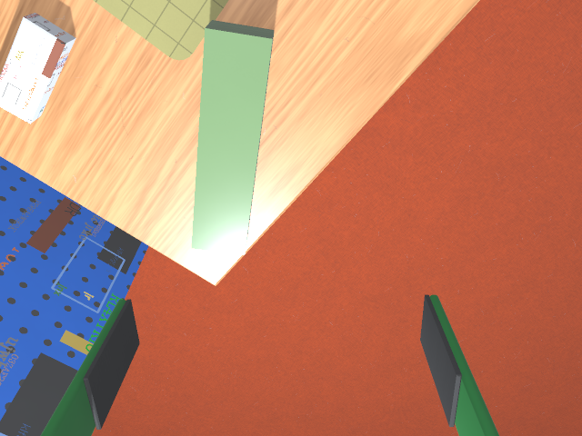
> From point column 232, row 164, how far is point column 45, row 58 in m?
0.109
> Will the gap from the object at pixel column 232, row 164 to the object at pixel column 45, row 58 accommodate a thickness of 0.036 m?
yes
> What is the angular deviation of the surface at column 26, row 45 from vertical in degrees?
90
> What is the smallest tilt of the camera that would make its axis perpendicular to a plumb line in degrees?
59
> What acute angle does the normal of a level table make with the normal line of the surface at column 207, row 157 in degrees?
0
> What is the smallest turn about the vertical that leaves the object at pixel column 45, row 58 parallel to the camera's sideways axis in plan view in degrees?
55
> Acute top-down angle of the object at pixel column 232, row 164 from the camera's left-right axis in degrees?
81
